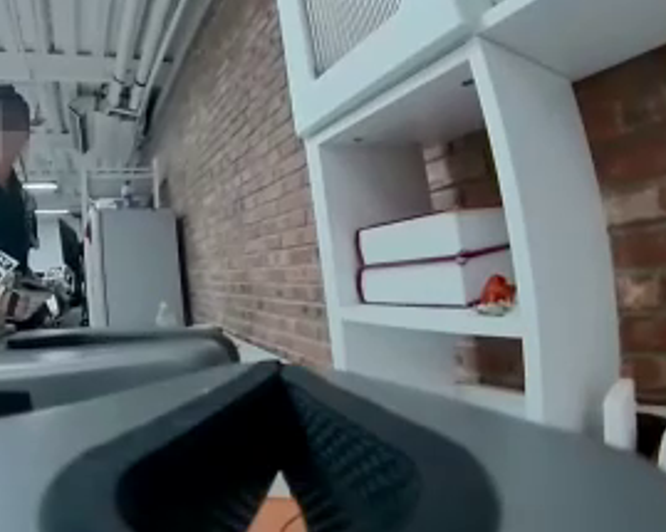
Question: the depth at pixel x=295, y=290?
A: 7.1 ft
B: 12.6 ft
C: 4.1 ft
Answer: C

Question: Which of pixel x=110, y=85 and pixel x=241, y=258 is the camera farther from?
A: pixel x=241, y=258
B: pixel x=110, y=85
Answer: B

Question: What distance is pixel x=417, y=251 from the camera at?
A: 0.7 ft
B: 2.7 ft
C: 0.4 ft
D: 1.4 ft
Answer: D

